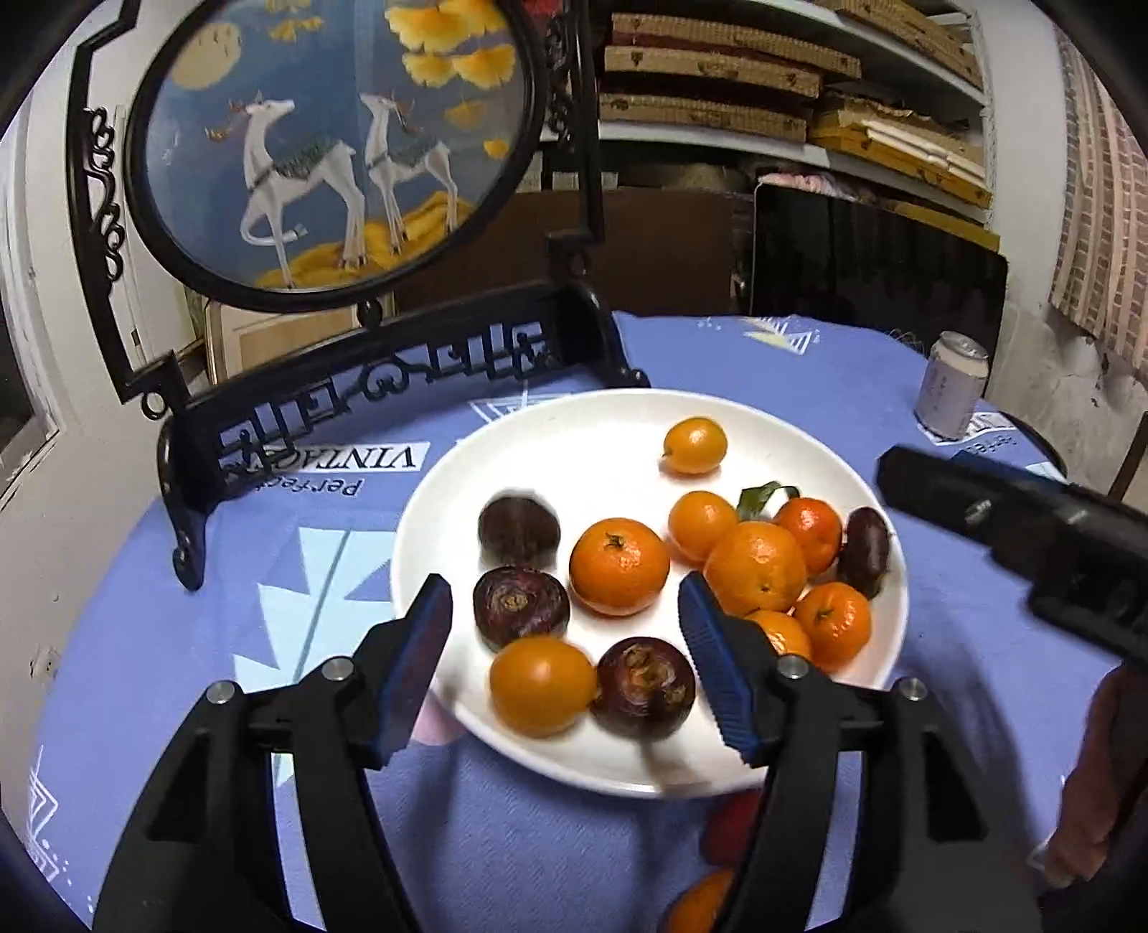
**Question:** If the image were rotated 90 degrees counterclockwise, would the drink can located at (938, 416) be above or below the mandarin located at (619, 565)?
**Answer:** above

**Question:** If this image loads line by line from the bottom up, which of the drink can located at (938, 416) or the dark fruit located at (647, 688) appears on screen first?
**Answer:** the dark fruit

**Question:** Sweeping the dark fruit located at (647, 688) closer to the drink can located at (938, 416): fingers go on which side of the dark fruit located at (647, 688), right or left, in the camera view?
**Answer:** left

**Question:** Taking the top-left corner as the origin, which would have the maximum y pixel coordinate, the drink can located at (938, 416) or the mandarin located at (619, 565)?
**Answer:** the mandarin

